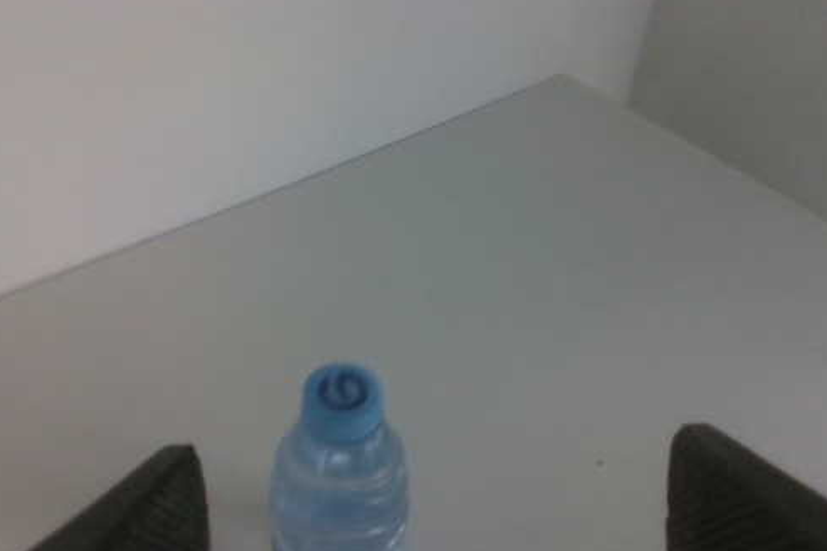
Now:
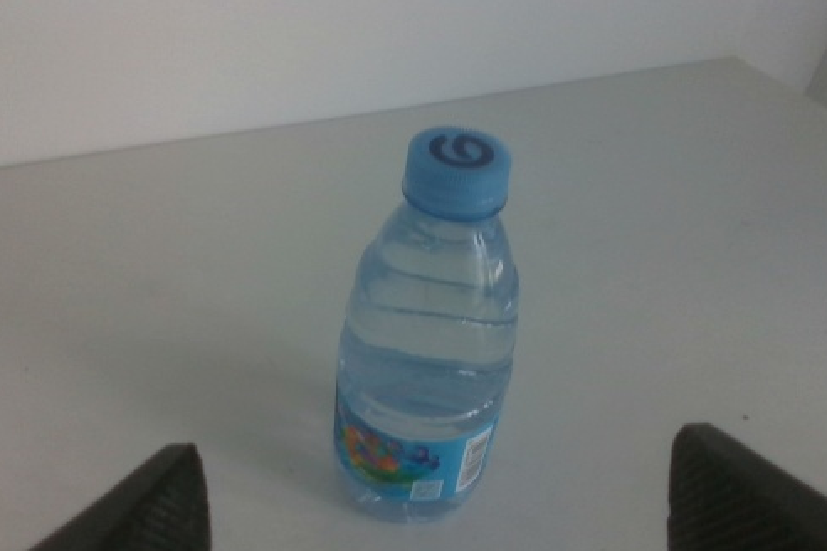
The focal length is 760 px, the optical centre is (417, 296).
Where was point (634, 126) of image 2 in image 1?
[487, 173]
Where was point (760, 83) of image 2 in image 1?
[592, 100]
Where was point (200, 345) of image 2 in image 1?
hidden
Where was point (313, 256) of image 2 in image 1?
[223, 376]
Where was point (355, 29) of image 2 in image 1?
[221, 136]
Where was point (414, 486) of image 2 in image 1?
out of view
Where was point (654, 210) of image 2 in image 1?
[512, 267]
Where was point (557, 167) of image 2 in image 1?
[424, 234]
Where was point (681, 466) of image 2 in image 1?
on the gripper
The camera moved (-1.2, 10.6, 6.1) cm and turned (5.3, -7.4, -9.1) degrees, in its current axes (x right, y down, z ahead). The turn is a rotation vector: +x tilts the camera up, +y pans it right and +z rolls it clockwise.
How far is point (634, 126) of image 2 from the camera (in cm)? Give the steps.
Same point in image 1: (487, 173)
Lens distortion: small
Corrected for the turn = (487, 173) rotated by (-5.3, 7.4, 9.1) degrees = (600, 263)
Shift in y = 263 - 126 = 137 px
Pixels from centre = 263 - 296 = -33 px
Depth = (focal length · move down - pixels from centre · move ahead) / shift = (760 · 10.6 - (-33) · 6.1) / 137 = (8056 - (-201.3)) / 137 = 8257.3 / 137 = 60.3 cm
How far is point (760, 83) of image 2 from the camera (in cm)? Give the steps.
Same point in image 1: (592, 100)
Lens distortion: small
Corrected for the turn = (592, 100) rotated by (-5.3, 7.4, 9.1) degrees = (719, 205)
Shift in y = 205 - 83 = 122 px
Pixels from centre = 205 - 296 = -91 px
Depth = (focal length · move down - pixels from centre · move ahead) / shift = (760 · 10.6 - (-91) · 6.1) / 122 = (8056 - (-555.1)) / 122 = 8611.1 / 122 = 70.6 cm
